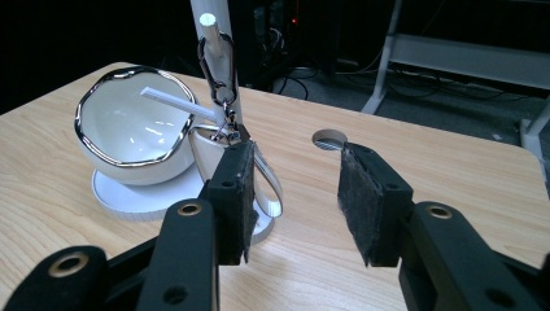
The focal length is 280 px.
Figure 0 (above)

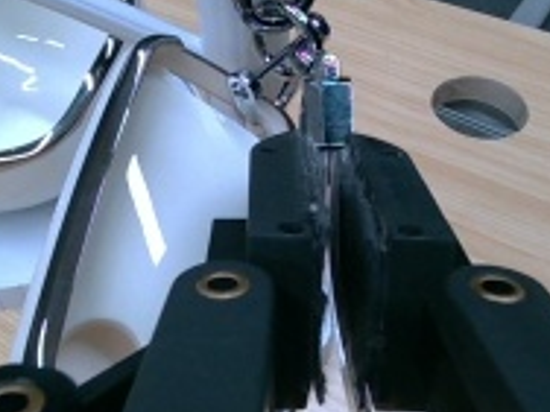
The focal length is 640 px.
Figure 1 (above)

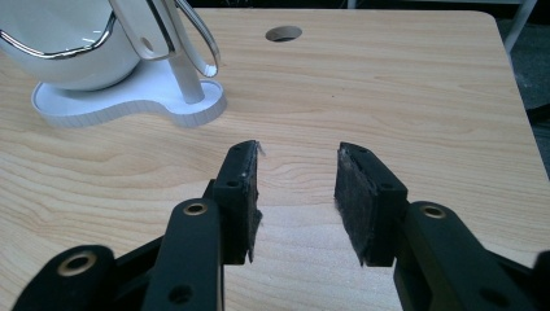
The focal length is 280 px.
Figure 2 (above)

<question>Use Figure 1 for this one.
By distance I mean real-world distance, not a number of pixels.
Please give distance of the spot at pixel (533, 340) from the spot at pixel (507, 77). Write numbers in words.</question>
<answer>Thirty-one centimetres.</answer>
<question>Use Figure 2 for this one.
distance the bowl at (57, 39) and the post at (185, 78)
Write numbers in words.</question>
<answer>Nineteen centimetres.</answer>
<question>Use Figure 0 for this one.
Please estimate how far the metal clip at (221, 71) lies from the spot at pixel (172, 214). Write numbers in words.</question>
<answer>Twelve centimetres.</answer>
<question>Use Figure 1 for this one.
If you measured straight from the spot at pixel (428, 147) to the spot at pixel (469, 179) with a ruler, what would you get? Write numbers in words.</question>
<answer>Three centimetres.</answer>
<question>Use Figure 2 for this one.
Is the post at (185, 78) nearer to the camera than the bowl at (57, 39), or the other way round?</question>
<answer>The post.</answer>
